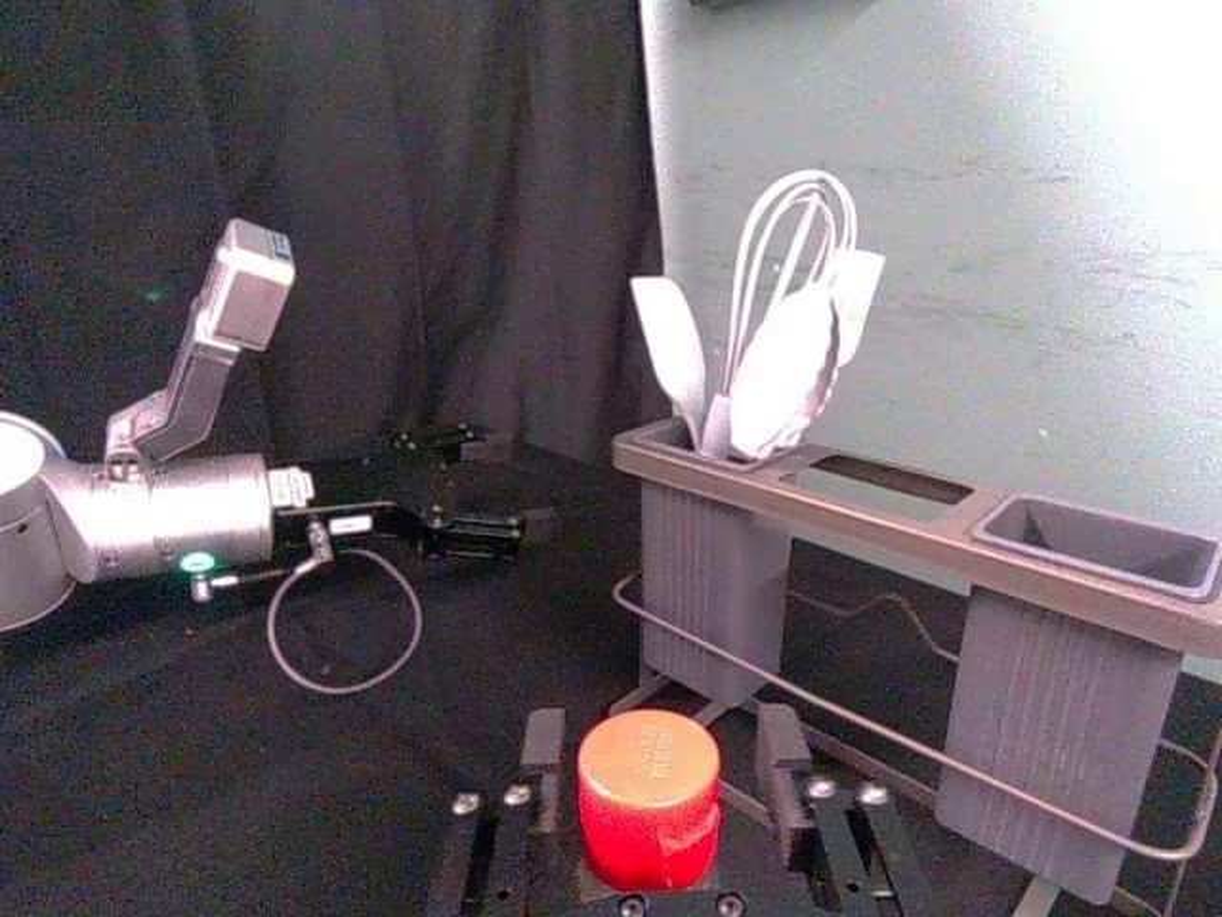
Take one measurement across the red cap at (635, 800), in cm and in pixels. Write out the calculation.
Actual span ~ 2.8 cm
Endpoints: (577, 800), (720, 800)
Apparent span = 720 - 577 = 143 px
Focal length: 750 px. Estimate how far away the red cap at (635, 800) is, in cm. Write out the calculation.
Distance = focal length * actual span / apparent span = 750 * 2.8 / 143 = 14.7 cm
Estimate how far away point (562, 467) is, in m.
0.764
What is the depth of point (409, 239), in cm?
85.1
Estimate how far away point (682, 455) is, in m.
0.323
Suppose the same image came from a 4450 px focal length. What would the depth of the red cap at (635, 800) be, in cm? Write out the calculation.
Distance = focal length * actual span / apparent span = 4450 * 2.8 / 143 = 87.1 cm
